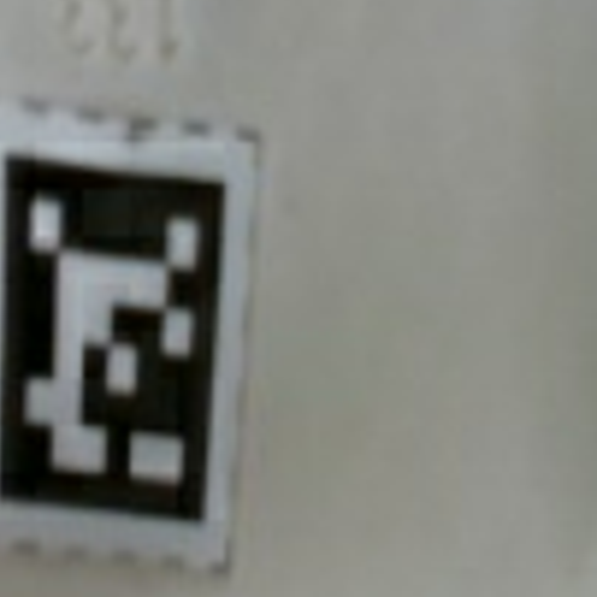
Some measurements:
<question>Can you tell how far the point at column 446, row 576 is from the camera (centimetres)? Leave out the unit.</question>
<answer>9.4</answer>
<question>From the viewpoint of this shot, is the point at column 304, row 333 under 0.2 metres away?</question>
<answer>yes</answer>
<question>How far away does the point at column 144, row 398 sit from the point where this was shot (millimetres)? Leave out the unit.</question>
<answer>84</answer>
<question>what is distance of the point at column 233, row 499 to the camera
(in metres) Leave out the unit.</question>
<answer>0.088</answer>
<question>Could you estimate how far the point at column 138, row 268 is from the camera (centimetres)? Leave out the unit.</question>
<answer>8.1</answer>
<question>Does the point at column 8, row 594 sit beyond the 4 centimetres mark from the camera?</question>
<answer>yes</answer>
